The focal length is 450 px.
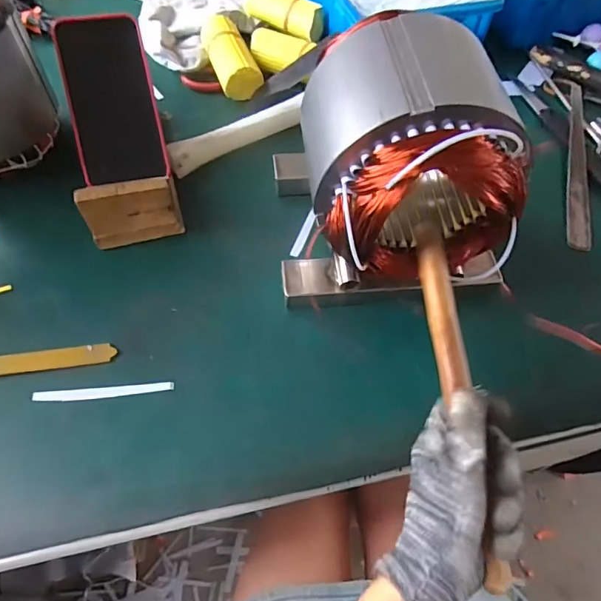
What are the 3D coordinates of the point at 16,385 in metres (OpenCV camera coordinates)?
(-0.229, 0.069, 0.369)

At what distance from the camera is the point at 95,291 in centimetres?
42.4

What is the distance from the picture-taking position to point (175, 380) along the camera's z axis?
14.80 inches

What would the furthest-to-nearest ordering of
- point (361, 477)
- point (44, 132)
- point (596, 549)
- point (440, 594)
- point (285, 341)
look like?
point (596, 549) > point (44, 132) > point (285, 341) > point (361, 477) > point (440, 594)

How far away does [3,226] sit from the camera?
455 millimetres

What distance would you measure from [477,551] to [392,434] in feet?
0.37

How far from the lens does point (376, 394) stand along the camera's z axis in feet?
1.25

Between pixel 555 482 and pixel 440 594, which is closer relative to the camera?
pixel 440 594

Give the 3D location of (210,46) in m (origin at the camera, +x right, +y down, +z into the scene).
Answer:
(-0.112, -0.317, 0.568)

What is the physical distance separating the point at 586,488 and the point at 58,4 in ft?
4.50

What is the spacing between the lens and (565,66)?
59.5 centimetres

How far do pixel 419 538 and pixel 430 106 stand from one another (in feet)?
0.85

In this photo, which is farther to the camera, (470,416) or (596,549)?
(596,549)

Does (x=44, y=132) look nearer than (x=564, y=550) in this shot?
Yes

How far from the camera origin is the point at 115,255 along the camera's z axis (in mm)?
447

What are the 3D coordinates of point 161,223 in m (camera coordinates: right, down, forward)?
(-0.131, -0.072, 0.431)

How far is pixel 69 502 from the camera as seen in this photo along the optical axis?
331mm

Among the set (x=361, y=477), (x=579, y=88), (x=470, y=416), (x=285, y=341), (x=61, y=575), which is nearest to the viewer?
(x=470, y=416)

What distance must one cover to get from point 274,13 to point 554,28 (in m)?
0.38

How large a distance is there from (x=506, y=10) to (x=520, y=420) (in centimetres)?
51.1

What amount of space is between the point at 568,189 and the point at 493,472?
1.153 feet

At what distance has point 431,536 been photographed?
0.27m

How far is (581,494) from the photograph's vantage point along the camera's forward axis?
103.9 centimetres
